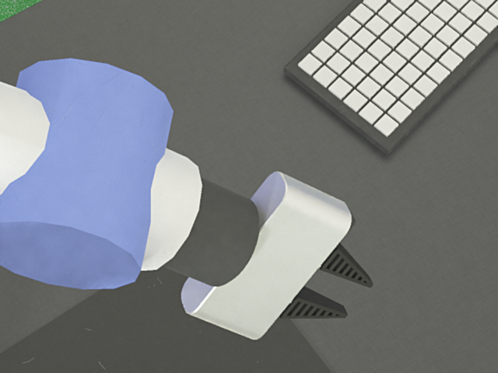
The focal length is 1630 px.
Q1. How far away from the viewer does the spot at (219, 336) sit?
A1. 145 cm from the camera.

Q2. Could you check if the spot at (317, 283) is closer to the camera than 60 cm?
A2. No.

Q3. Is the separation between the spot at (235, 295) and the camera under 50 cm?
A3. No.

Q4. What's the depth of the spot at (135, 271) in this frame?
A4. Approximately 102 cm.

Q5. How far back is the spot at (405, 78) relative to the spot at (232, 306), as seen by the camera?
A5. Around 42 cm, I think.

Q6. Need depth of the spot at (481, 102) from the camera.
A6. Its depth is about 156 cm.

